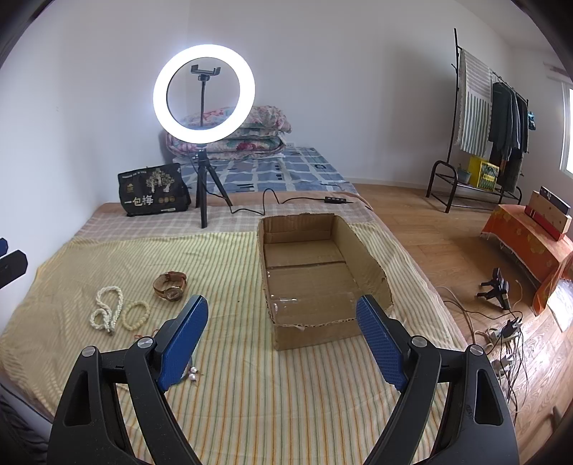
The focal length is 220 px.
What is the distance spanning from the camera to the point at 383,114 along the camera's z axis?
1497 millimetres

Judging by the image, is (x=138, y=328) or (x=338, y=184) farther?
(x=338, y=184)

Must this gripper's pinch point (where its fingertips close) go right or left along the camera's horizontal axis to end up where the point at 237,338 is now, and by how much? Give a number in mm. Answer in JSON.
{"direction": "left", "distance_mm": 63}

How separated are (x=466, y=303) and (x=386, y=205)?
3.112ft

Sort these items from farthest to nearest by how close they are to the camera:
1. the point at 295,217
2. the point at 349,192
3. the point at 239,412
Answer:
the point at 349,192 → the point at 295,217 → the point at 239,412

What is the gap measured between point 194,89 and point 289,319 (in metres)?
1.740

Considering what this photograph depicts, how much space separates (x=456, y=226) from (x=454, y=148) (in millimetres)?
740

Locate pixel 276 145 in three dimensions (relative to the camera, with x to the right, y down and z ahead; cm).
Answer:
(-3.1, -54.1, 121.4)

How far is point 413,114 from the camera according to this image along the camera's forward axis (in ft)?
4.805

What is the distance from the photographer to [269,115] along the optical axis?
107.8cm

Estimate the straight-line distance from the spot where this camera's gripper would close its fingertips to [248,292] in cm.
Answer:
23.7

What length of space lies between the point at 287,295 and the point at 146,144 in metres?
1.111

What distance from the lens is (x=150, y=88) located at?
2.735 ft

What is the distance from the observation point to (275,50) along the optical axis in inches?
47.42

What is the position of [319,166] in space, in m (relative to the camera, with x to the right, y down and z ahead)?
(0.200, -0.383, 1.127)

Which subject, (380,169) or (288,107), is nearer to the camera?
(288,107)

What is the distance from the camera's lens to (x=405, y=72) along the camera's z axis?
4.098 ft

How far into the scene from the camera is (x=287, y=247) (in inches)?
17.78

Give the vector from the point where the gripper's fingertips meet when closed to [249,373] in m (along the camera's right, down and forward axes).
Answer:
(-0.042, 0.133, 0.106)

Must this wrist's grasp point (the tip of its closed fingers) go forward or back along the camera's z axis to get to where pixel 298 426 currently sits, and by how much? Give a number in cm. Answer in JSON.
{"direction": "forward", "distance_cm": 4.8}

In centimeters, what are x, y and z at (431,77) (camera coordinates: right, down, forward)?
(133.9, -144.1, 123.2)

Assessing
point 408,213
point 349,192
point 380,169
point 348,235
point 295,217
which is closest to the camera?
point 348,235

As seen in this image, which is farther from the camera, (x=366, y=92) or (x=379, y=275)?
(x=366, y=92)

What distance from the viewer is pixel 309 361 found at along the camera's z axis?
0.250 m

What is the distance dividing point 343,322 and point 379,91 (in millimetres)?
1875

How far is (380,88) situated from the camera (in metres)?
1.362

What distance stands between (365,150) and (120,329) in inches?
76.27
